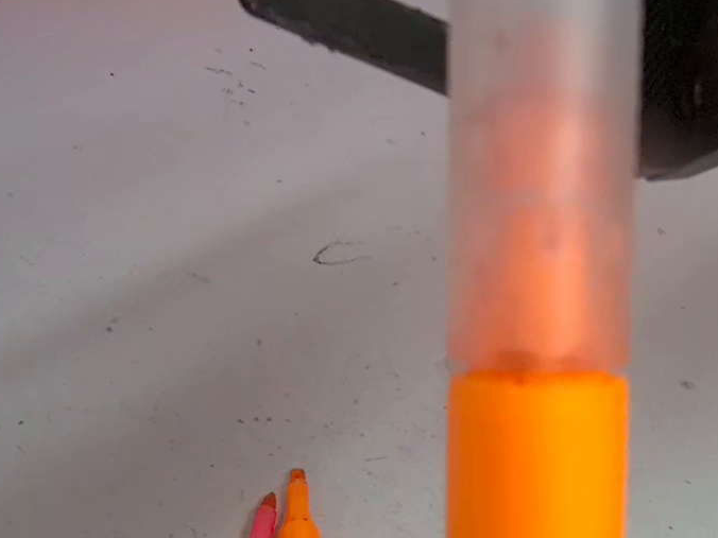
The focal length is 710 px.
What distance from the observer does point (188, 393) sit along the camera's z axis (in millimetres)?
321

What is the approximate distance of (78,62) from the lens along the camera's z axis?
51.7cm

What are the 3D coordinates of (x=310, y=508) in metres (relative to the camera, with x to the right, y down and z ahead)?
(-0.017, 0.088, 0.281)

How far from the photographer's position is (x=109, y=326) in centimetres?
34.9

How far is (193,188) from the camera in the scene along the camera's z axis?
16.85 inches

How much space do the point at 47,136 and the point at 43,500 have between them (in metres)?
0.230

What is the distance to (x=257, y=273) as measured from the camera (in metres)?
0.379

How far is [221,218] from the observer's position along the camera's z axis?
0.410 m

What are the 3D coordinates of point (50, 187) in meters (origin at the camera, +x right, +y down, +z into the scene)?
(-0.150, -0.035, 0.421)

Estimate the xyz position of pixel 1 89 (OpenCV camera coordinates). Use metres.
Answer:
(-0.196, -0.091, 0.487)

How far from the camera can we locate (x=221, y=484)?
0.288 meters

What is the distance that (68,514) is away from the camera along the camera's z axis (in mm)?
279

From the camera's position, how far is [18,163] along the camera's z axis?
434 millimetres

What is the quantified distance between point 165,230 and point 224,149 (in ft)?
0.256
